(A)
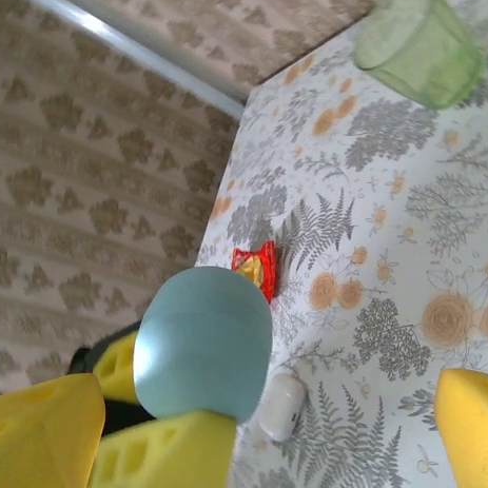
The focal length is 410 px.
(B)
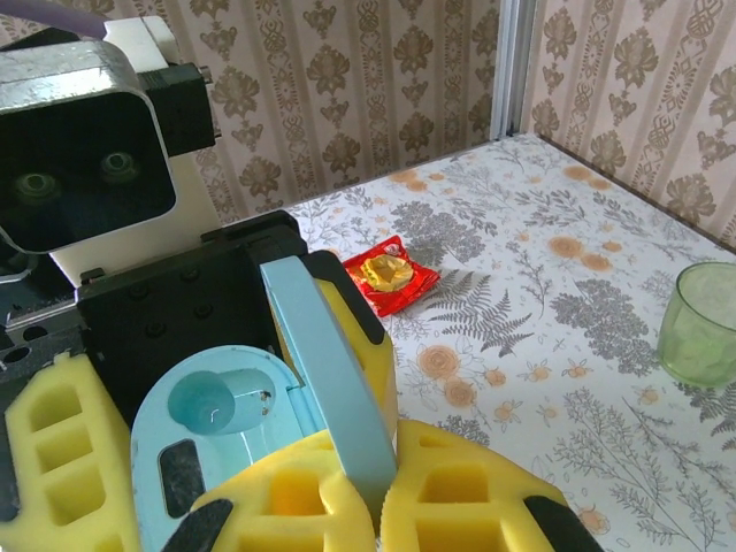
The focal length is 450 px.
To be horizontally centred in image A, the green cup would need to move left.
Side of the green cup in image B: right.
